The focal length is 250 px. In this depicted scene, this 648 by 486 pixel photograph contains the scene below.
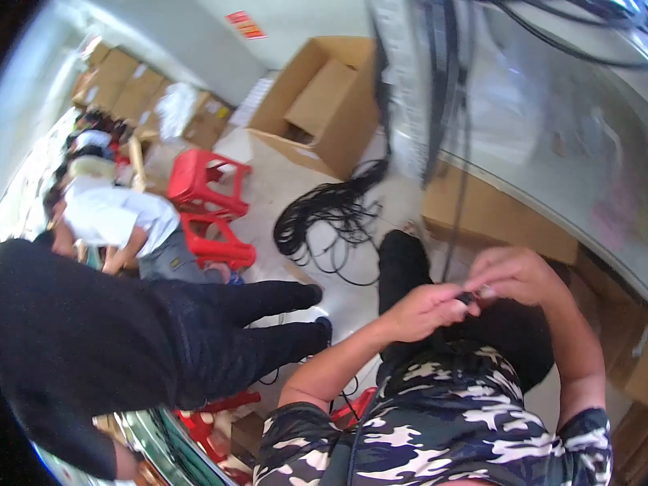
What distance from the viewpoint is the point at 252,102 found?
5.150 ft

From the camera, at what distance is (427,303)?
261mm

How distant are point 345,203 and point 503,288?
3.283 ft

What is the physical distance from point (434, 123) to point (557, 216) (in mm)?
388

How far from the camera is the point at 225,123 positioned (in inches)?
63.21

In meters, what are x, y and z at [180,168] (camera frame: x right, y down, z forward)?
(-0.767, -0.383, 1.123)

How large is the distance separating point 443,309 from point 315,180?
1.094 m

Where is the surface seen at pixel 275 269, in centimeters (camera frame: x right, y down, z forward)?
(-25.5, 13.8, 128.3)

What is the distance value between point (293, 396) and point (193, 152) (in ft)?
3.932

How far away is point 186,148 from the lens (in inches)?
60.69

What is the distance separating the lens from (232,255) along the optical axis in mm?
1220

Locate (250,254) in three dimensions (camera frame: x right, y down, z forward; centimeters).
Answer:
(-39.8, 6.2, 130.3)

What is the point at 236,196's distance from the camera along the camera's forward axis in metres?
1.338

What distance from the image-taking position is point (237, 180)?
137.4 centimetres

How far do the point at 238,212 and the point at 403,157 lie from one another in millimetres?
1008

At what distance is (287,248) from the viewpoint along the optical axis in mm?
1281

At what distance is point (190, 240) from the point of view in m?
1.114
